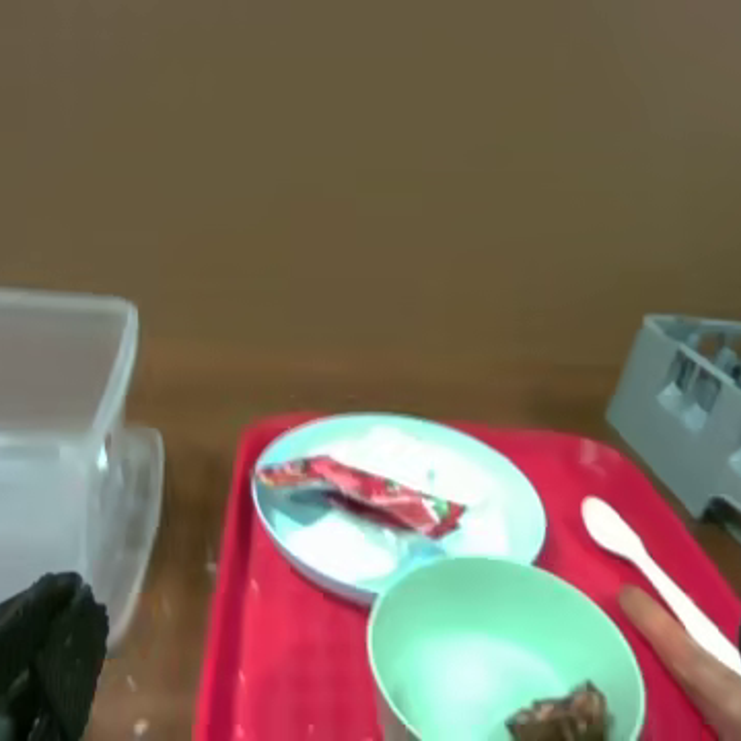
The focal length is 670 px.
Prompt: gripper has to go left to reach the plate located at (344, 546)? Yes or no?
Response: Yes

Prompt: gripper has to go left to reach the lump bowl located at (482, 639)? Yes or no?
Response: No

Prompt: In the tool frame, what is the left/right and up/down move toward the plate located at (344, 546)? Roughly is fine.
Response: 0.04 meters left, 0.18 meters down

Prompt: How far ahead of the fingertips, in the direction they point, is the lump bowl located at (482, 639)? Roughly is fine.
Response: 0.17 meters

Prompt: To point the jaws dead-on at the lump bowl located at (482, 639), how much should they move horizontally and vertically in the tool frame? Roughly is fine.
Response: 0.03 meters right, 0.20 meters down

